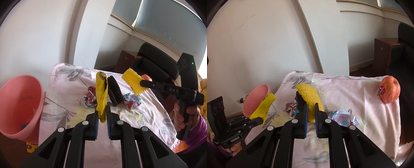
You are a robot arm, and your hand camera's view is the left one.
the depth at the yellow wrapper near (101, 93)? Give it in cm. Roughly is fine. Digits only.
12

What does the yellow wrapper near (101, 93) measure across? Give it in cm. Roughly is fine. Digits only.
2

